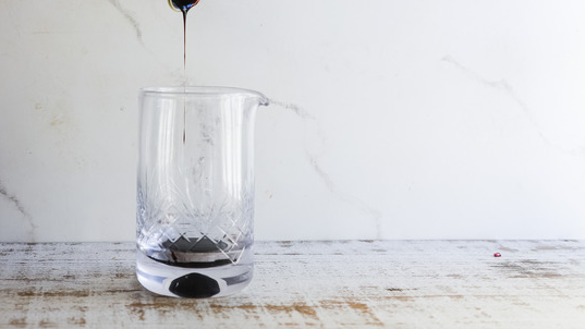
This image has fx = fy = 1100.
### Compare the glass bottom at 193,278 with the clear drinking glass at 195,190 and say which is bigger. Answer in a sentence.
The clear drinking glass is the larger one.

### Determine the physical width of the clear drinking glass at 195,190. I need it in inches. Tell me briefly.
The clear drinking glass at 195,190: about 3.3 inches.

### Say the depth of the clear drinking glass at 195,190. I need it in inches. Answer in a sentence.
I'd say 31.6 inches.

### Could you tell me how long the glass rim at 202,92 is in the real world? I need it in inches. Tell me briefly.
close to 3.8 inches

